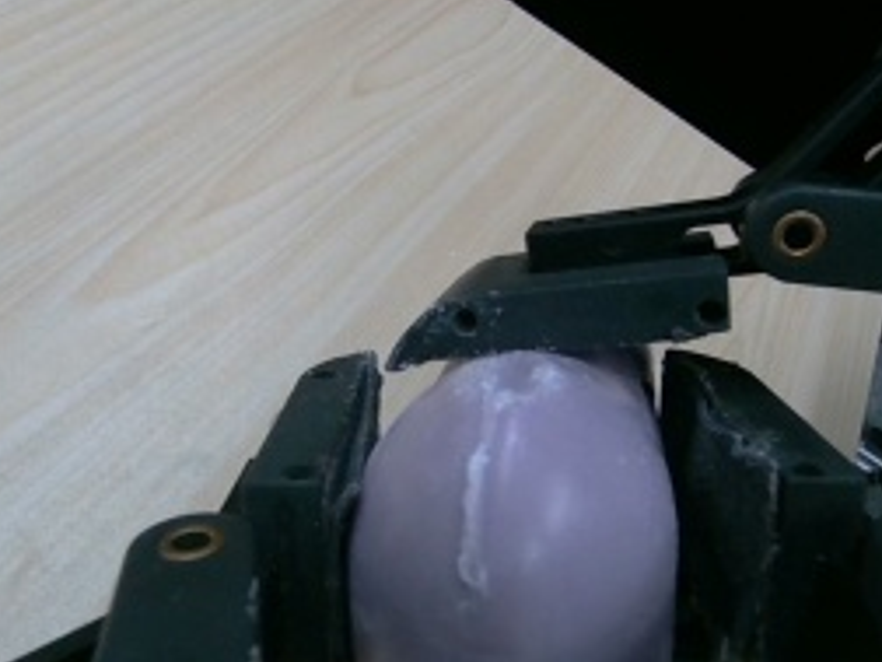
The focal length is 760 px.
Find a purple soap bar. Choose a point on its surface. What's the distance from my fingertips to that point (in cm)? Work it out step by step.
Where the fingertips would meet: pixel (527, 408), depth: about 11.4 cm
Purple soap bar: pixel (516, 523), depth: about 6.6 cm
Forward = object depth - fingertip depth = 6.6 - 11.4 = -4.8 cm
Right of the fingertips: about -0.5 cm
Down from the fingertips: about 0.7 cm
Total distance = sqrt(forward^2 + right^2 + down^2) = sqrt((-4.8)^2 + (-0.5)^2 + 0.7^2) = 4.9 cm
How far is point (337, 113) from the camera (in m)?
0.315
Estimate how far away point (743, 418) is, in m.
0.082
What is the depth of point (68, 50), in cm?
28.1
